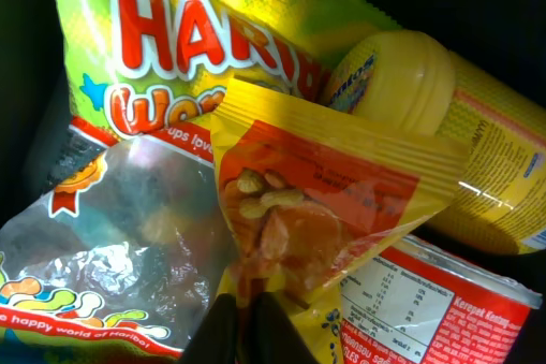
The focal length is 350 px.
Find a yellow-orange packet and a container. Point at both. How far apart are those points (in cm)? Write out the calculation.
Yellow-orange packet: at (334, 182), depth ≈ 8.8 cm
Container: at (402, 82), depth ≈ 10.1 cm
Gap in the image plane ≈ 3.8 cm
Depth gap = 10.1 - 8.8 = 1.3 cm
Straight-line distance = √(gap in the image plane² + depth gap²) = √(3.8² + 1.3²) = 4.0 cm
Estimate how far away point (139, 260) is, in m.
0.116
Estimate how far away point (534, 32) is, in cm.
10.9
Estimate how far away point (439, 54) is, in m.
0.104
